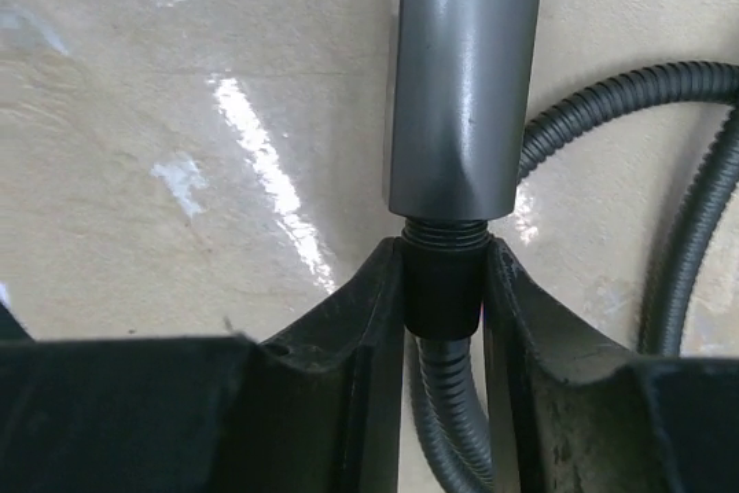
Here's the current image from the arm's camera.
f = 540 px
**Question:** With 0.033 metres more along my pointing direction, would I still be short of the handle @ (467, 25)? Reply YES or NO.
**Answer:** NO

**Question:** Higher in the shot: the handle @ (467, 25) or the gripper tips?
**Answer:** the handle @ (467, 25)

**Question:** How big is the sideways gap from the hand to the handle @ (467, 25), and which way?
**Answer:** 0.005 metres right

